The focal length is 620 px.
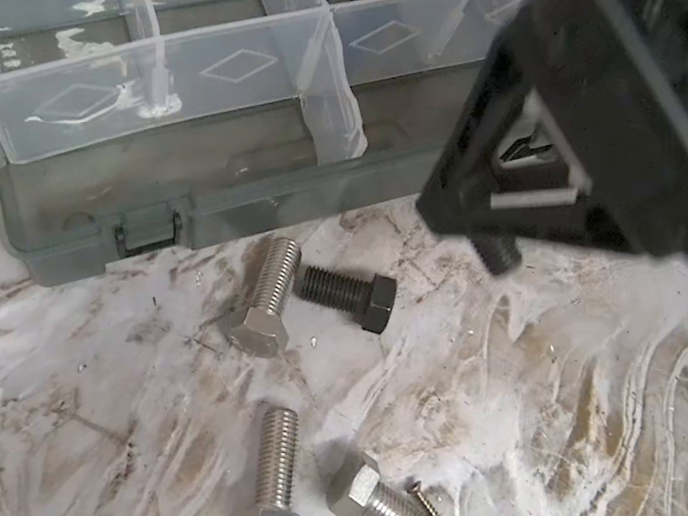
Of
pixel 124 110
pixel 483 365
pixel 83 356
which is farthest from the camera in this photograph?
pixel 483 365

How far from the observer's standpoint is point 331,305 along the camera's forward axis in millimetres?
283

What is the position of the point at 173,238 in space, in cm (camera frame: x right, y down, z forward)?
(-7.3, -0.7, 25.7)

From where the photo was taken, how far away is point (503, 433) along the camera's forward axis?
0.291m

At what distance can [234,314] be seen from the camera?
0.276 metres

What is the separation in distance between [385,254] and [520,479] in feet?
0.371

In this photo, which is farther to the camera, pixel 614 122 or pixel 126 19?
pixel 126 19

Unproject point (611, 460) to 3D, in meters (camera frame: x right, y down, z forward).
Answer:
(0.119, 0.088, 0.301)

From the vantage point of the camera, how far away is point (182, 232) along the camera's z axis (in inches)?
10.05

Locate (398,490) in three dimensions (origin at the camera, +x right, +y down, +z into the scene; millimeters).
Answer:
(22, 95, 267)

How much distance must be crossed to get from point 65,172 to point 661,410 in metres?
0.300

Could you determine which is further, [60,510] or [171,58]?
[171,58]

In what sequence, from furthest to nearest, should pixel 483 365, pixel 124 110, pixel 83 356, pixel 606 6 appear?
pixel 483 365, pixel 124 110, pixel 83 356, pixel 606 6

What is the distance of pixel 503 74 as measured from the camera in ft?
0.563

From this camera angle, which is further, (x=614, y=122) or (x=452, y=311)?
(x=452, y=311)

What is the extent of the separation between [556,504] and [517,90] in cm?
18.8

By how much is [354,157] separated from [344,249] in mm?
53

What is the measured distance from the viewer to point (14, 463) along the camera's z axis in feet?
0.740

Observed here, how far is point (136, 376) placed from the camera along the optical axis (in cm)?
25.3

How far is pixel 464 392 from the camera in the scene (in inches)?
11.52

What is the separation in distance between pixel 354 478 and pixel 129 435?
94 mm

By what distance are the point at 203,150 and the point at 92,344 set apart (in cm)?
10.4

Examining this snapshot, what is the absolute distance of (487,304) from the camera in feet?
1.029
